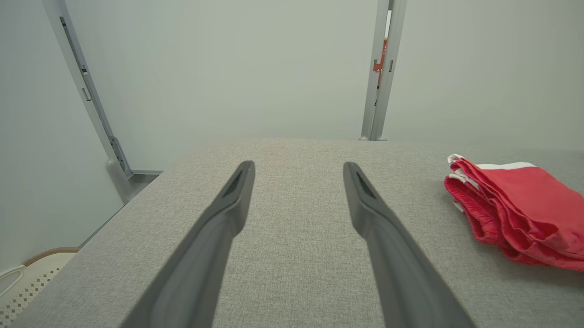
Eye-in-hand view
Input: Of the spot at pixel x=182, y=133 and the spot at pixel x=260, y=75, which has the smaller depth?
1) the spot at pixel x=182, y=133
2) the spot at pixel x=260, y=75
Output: 2
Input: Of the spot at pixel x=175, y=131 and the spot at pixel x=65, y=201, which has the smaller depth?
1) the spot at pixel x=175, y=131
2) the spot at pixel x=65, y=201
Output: 2
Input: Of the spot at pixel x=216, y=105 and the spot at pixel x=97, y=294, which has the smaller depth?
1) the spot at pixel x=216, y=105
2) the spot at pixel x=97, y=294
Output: 2
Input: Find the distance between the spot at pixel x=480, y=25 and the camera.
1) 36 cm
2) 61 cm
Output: 2
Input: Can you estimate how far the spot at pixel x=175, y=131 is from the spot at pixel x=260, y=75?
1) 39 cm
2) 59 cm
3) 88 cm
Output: 1
